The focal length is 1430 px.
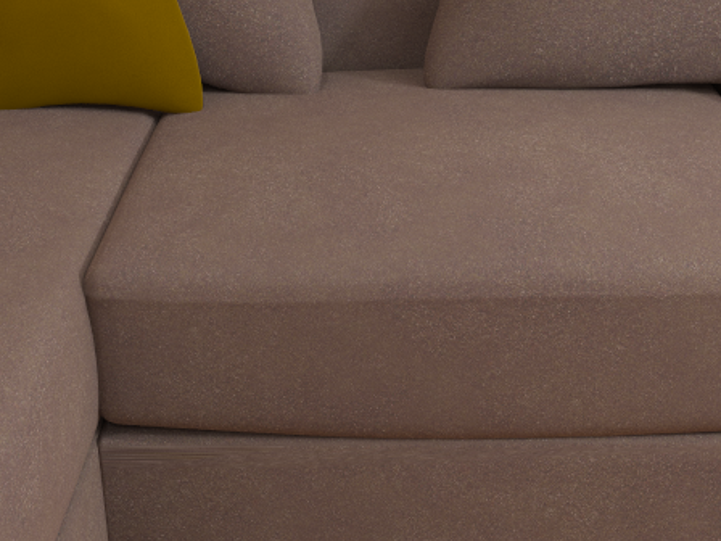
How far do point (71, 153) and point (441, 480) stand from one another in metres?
0.80

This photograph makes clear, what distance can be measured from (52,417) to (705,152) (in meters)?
1.07

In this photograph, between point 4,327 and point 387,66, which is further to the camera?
point 387,66

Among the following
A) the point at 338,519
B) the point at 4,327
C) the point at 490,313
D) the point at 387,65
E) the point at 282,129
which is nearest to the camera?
the point at 4,327

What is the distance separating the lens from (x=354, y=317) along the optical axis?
1875 mm

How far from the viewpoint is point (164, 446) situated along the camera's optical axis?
1971mm

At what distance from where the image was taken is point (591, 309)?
1866 millimetres

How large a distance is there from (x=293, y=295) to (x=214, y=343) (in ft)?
0.42

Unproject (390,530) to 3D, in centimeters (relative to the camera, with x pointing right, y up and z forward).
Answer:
(4, -35, 202)

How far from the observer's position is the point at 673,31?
2441 mm

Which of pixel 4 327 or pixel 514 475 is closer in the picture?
pixel 4 327

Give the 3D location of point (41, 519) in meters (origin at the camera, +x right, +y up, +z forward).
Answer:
(-0.36, -0.28, 1.59)

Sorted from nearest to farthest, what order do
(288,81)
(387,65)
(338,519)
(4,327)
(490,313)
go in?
(4,327) → (490,313) → (338,519) → (288,81) → (387,65)

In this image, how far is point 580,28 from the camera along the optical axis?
2.45m

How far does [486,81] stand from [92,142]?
70cm

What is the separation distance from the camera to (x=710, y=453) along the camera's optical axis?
196cm

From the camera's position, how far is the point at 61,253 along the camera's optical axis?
6.33 feet

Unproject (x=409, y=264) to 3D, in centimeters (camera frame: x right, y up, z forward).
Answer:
(6, 1, 187)

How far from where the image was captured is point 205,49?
2580mm

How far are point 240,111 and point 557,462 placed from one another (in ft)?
2.87

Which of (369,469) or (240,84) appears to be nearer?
(369,469)

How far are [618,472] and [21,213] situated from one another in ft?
2.95

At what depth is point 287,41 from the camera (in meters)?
2.56
